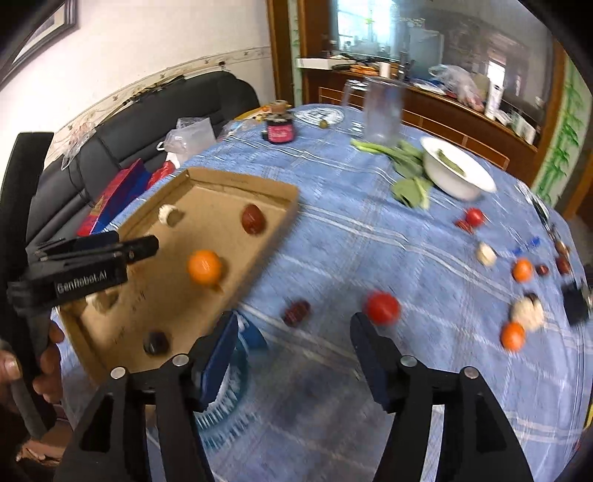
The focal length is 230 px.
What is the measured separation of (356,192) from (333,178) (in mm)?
48

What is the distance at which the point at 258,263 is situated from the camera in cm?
21.6

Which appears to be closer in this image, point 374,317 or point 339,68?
point 374,317

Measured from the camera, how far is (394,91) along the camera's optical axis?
292 mm

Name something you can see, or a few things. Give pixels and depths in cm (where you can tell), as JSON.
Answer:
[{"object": "dark jar", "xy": [280, 128], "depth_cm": 39.3}, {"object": "glass pitcher", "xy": [381, 111]}, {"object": "tray", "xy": [259, 244]}, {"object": "red tomato", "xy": [382, 307], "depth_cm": 18.2}, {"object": "dark red date", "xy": [296, 313], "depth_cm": 19.3}, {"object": "white bowl", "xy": [457, 174], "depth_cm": 24.6}]

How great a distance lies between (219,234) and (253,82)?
4.896 feet

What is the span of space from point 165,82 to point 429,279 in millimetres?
1450

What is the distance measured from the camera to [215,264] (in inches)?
8.33

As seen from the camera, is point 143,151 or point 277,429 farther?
point 143,151

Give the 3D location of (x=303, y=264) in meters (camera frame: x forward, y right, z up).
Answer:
(0.240, 0.011, -0.009)

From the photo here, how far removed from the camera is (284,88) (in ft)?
3.931

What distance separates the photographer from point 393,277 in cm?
22.1

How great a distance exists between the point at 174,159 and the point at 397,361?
2.971ft

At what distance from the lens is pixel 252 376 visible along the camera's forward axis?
170 mm

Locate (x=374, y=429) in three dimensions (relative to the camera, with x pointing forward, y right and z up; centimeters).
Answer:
(13.5, 6.6, -14.0)

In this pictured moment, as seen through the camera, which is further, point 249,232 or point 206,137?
point 206,137

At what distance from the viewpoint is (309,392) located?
16.0cm

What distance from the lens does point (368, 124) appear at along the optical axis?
0.367 metres
